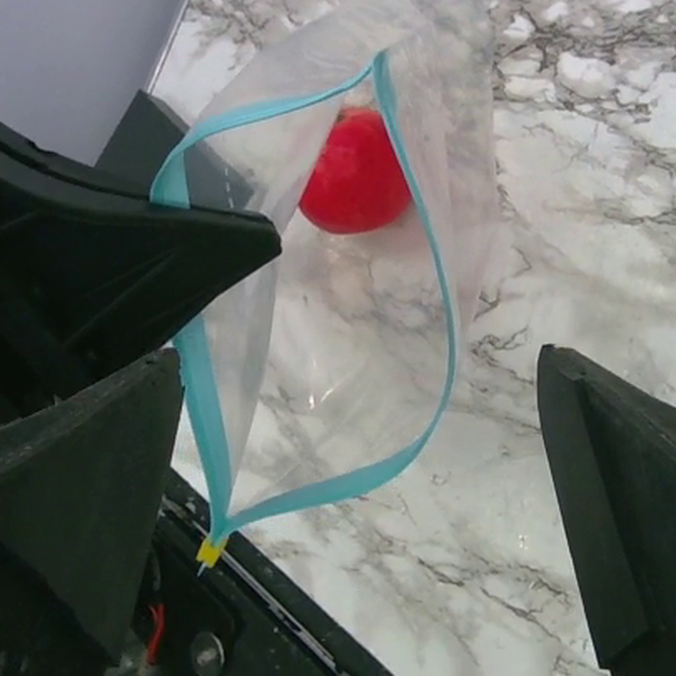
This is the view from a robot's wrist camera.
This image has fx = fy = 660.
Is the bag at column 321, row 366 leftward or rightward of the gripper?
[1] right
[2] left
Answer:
[2]
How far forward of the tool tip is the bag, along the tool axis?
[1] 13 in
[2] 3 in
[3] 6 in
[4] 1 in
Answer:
[3]
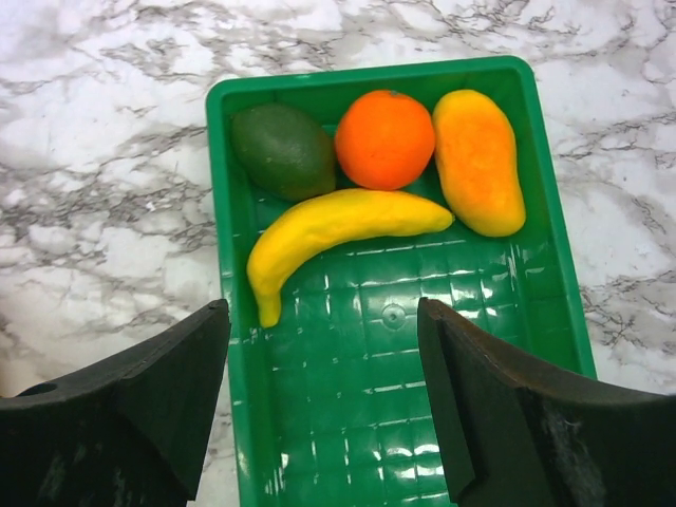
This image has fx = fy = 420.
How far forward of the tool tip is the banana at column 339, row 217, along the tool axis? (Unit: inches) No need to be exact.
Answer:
5 in
